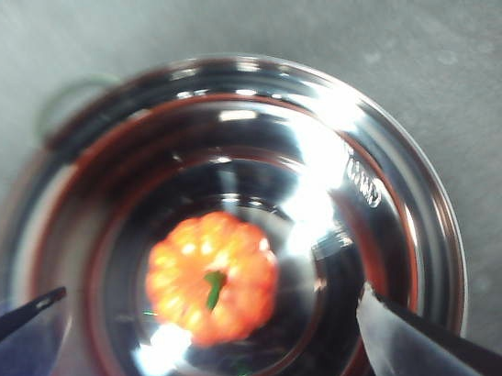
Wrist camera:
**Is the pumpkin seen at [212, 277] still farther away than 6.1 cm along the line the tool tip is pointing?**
Yes.

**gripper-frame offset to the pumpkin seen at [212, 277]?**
0.1 cm to the left, then 3.7 cm down, then 8.0 cm forward.

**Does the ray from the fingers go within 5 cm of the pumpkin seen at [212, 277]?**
Yes.

